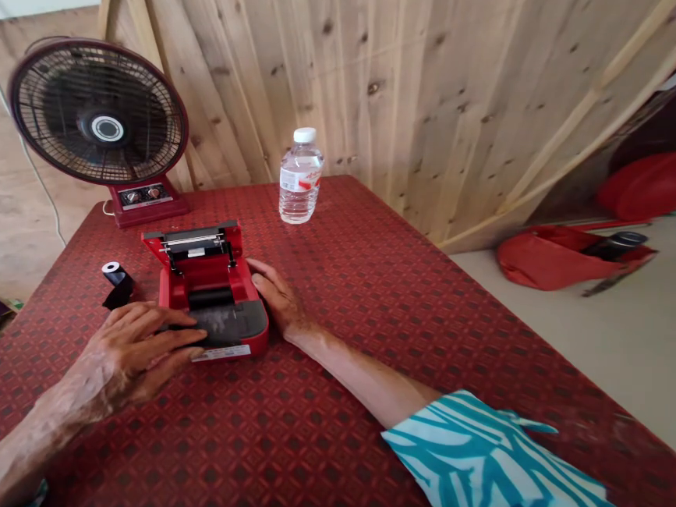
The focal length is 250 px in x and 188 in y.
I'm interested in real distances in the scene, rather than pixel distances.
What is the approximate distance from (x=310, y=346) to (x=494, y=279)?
159.0 centimetres

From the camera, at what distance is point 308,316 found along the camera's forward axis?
32.1 centimetres

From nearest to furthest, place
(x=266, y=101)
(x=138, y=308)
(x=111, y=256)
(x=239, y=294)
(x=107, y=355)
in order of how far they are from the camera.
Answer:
(x=107, y=355), (x=138, y=308), (x=239, y=294), (x=111, y=256), (x=266, y=101)

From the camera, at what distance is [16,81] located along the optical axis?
7.65 inches

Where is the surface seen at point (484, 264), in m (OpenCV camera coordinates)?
(0.658, 0.067, 1.729)

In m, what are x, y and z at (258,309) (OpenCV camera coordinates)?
(-0.077, 0.079, 0.261)

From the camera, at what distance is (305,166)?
417 millimetres

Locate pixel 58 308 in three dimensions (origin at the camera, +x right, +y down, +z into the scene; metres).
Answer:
(-0.428, 0.127, 0.268)

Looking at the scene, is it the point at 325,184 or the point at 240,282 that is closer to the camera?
the point at 240,282

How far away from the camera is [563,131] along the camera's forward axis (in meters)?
1.203

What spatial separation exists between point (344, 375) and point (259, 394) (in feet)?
0.322

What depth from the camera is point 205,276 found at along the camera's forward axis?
1.081 feet

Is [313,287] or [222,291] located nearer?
[222,291]

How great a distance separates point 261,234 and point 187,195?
291 millimetres

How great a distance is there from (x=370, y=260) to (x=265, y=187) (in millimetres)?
367

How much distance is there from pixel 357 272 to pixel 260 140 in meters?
0.567

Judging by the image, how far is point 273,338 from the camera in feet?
1.114

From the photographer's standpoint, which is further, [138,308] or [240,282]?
[240,282]

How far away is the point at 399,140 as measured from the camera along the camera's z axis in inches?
36.23

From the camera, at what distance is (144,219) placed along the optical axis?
466 millimetres

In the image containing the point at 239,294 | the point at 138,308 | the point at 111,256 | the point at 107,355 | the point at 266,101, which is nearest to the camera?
the point at 107,355

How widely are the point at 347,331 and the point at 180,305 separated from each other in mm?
226

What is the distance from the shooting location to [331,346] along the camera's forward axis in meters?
0.307
